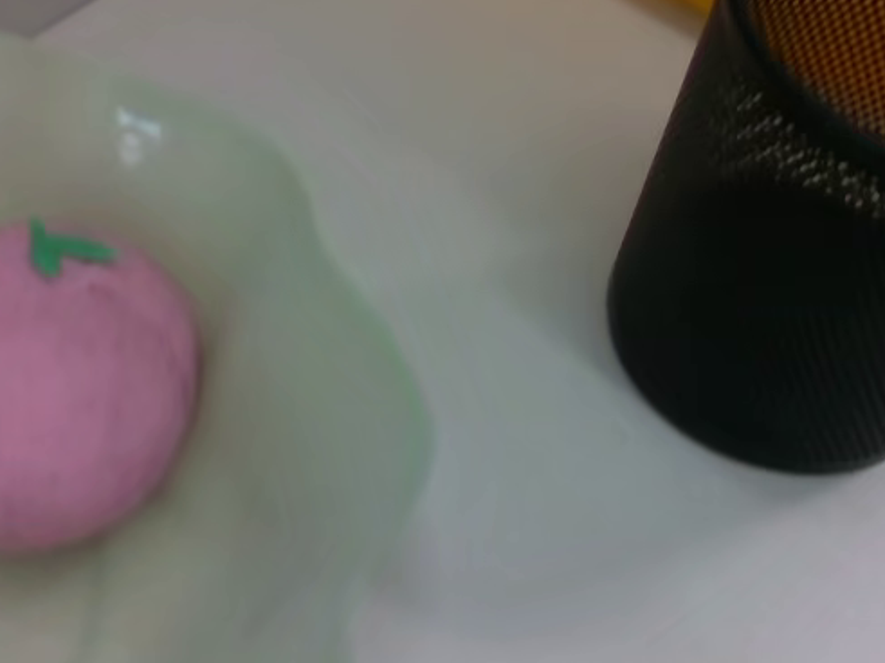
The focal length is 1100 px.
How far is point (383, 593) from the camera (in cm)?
22.9
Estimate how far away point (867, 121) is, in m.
0.250
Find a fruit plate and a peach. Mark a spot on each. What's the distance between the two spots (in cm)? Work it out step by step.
Fruit plate: pixel (141, 136), depth: about 23.7 cm
Peach: pixel (22, 382), depth: about 19.1 cm
Offset in the image plane: about 5.0 cm
Depth offset = 23.7 - 19.1 = 4.6 cm
Distance = sqrt(offset in the image plane^2 + depth offset^2) = sqrt(5.0^2 + 4.6^2) = 6.8 cm
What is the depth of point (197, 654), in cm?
21.6
